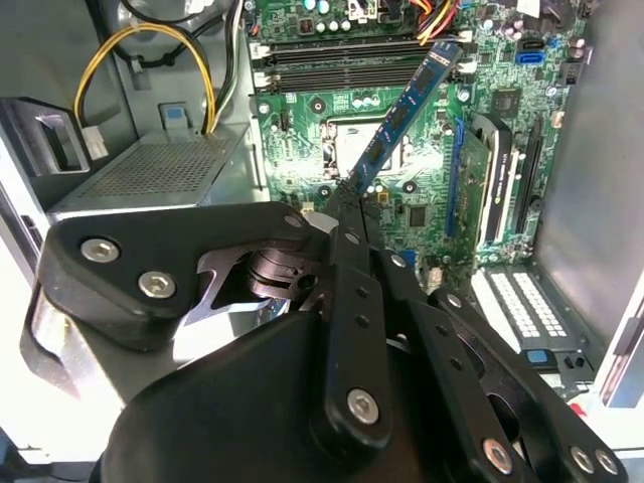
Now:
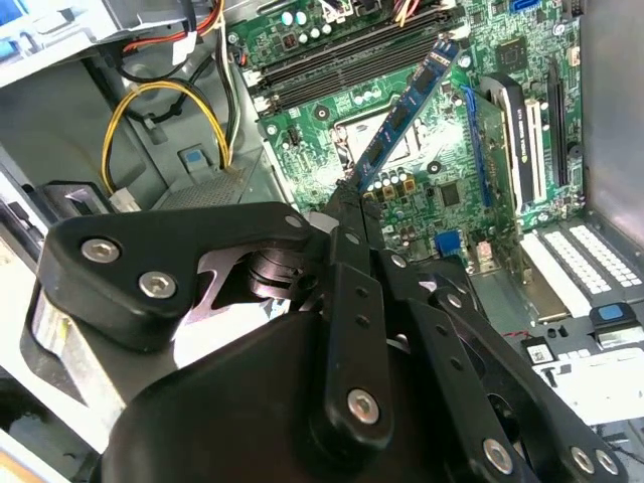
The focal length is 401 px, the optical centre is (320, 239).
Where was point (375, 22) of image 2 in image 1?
[393, 34]
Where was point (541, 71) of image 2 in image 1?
[527, 125]
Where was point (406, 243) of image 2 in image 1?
hidden
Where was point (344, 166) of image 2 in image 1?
[326, 164]
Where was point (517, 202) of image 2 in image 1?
[480, 238]
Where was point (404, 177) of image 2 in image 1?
[379, 189]
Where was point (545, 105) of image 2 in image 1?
[523, 156]
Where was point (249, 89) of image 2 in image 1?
[252, 61]
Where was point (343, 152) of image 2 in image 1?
[328, 150]
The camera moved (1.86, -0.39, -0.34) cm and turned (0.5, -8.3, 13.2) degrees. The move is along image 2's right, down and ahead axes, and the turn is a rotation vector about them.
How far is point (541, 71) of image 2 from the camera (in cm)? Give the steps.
In image 1: (527, 125)
Lens distortion: small
Corrected for the turn = (527, 125) rotated by (-0.5, 8.3, -13.2) degrees = (570, 64)
Shift in x = 570 - 541 = 29 px
Pixels from centre = 570 - 320 = 250 px
Depth = (focal length · move right - pixels from centre · move ahead) / shift = (401 · 1.86 - 250 · (-0.34)) / 29 = (745.86 - (-85)) / 29 = 830.86 / 29 = 28.7 cm
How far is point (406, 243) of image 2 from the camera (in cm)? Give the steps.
In image 1: hidden, so can't triangulate
Depth ≈ 37.8 cm
